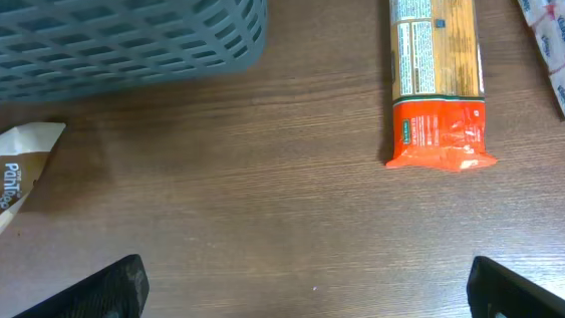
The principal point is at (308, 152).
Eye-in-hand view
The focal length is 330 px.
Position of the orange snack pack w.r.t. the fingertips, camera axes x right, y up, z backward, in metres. (0.123, 0.083, -0.211)
